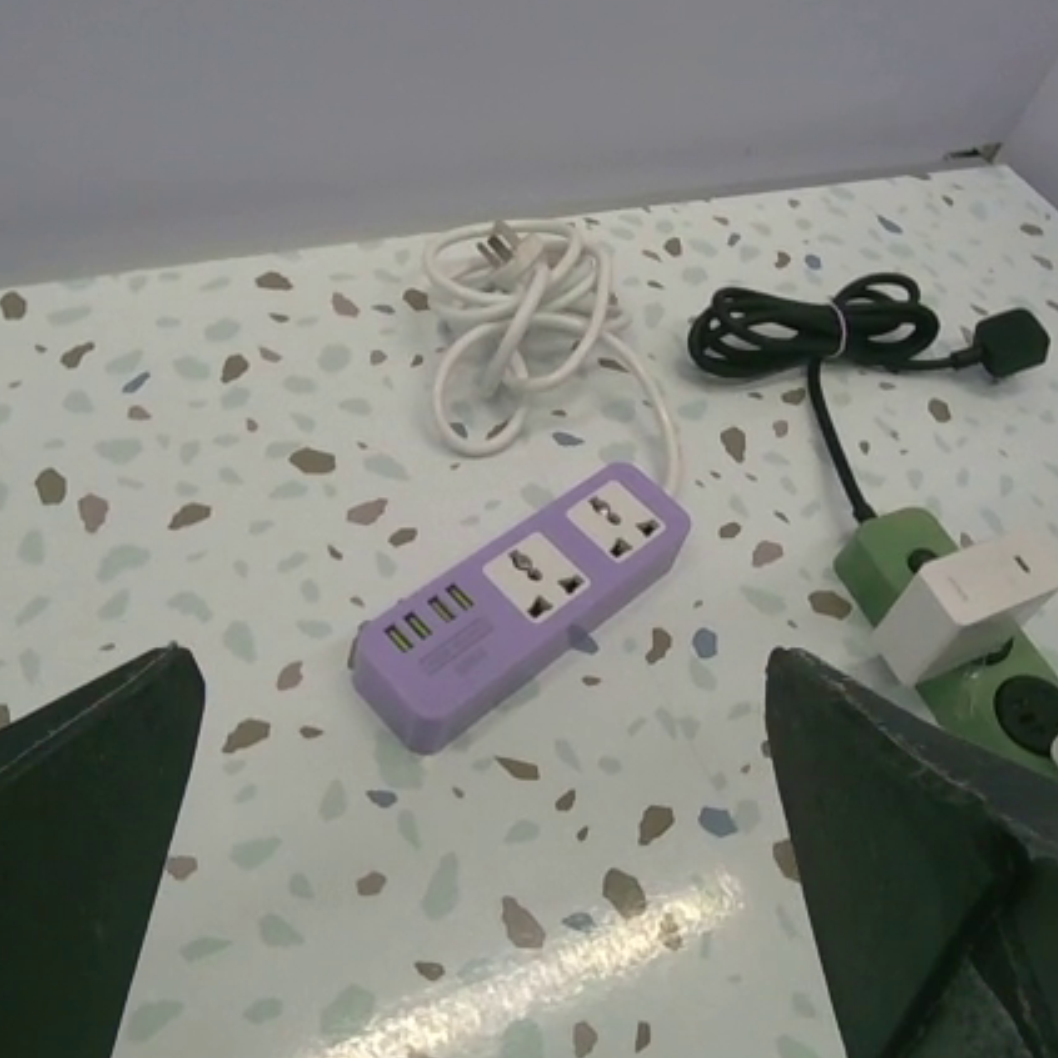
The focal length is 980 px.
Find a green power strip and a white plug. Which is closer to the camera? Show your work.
Green power strip: pixel (1004, 701), depth ≈ 40.6 cm
White plug: pixel (964, 601), depth ≈ 36.7 cm
Comparison: 36.7 < 40.6
Closer to the camera: white plug
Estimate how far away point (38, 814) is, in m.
0.099
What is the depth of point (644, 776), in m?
0.388
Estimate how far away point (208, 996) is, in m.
0.312
